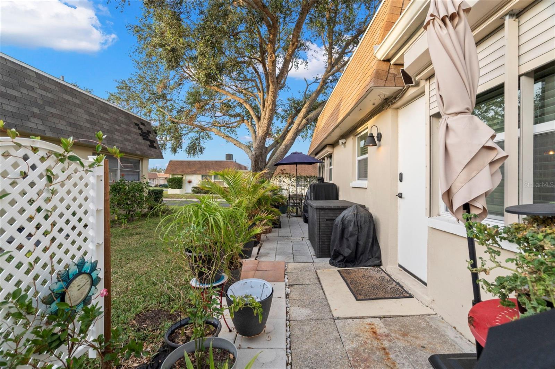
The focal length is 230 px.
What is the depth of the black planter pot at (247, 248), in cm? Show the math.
Edge pixels: (249, 240), (245, 259)
Actual span ≈ 35.6 cm
Apparent span = sqrt((249 - 245)^2 + (259 - 240)^2) = 19 px
Depth = focal length * actual span / apparent span = 230 * 35.6 / 19 = 430.9 cm
